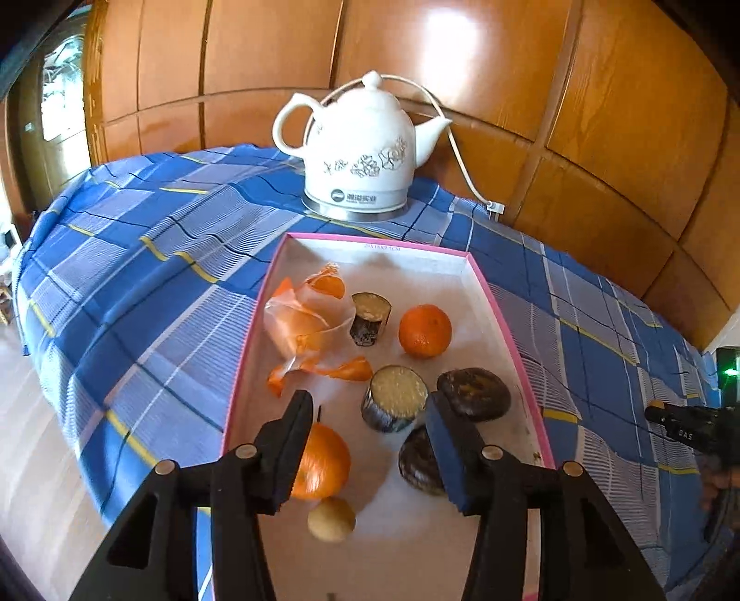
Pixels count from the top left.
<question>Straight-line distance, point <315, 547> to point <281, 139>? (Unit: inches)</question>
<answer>They're about 17.1 in apart.</answer>
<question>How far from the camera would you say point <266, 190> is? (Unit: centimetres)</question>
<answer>It's about 37.1 cm away.</answer>
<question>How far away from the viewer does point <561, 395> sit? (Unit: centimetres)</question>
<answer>19.5 cm.</answer>
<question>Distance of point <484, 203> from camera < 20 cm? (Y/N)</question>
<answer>N</answer>
